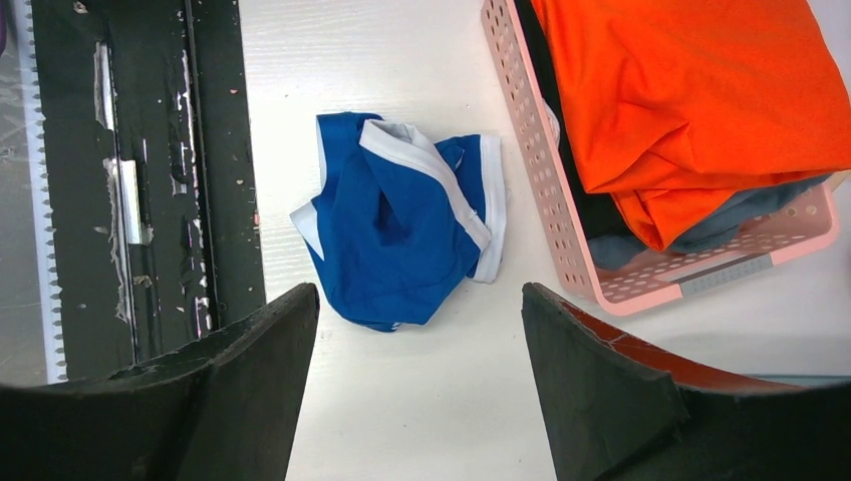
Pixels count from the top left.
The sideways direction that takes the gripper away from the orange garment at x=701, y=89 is left.
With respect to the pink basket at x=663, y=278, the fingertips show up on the left side of the frame.
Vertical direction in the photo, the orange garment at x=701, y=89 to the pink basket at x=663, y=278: down.
